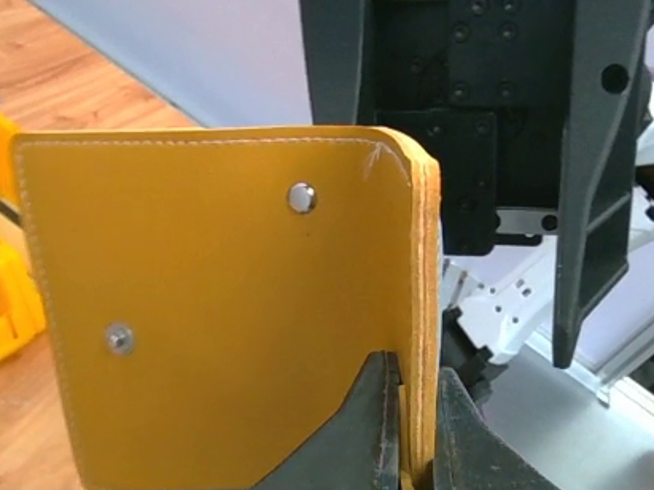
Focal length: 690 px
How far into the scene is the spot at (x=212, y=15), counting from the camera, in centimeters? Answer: Close to 92.5 cm.
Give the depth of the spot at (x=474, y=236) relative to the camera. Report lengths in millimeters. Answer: Approximately 230 mm.
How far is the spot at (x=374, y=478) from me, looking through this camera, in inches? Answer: Roughly 3.2 in from the viewpoint.
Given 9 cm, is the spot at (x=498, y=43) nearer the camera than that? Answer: no
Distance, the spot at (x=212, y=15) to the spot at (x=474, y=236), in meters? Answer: That's roughly 0.778 m.
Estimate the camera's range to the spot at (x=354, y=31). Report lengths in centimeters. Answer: The camera is 20.4 cm from the spot at (x=354, y=31).
